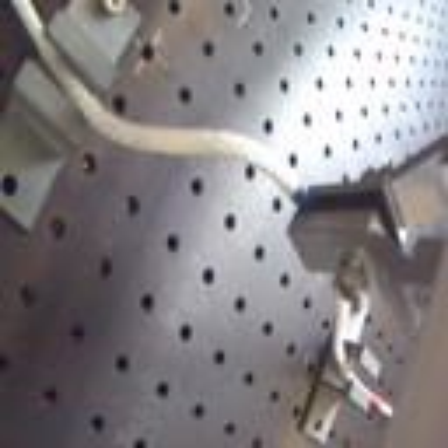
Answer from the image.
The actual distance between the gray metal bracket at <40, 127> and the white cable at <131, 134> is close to 1.5 inches.
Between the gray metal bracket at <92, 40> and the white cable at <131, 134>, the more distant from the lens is the gray metal bracket.
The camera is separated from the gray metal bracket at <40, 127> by 4.8 inches.
